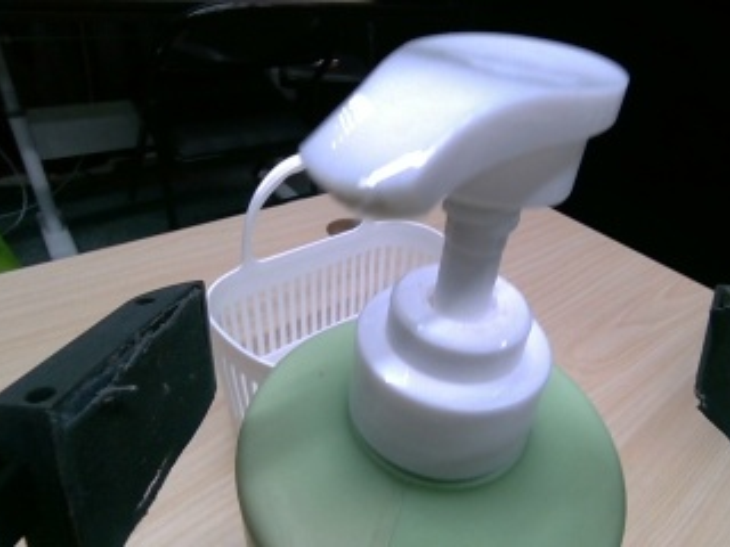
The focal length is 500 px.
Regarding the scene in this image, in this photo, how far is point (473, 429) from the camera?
0.260ft

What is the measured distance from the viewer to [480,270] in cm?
7.6

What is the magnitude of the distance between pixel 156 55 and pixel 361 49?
1.248 meters

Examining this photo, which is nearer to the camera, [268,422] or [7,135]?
[268,422]

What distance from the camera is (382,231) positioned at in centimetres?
33.7

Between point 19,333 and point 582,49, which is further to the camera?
point 582,49

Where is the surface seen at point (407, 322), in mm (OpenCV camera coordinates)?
(7, 8, 81)

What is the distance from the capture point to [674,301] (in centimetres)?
45.4

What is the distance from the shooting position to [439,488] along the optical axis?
0.089 m

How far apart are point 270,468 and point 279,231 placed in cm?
44.3

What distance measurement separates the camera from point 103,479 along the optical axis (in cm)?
6.5

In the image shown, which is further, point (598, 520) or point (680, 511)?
point (680, 511)

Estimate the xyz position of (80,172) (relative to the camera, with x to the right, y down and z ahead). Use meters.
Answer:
(-1.031, -0.371, 1.904)

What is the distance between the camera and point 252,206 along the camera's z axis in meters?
0.272

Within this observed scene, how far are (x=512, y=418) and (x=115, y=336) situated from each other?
0.204ft

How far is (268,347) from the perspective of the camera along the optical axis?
315 mm

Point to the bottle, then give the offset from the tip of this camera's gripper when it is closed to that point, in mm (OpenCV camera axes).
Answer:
[430,488], offset (-8, 31, -23)
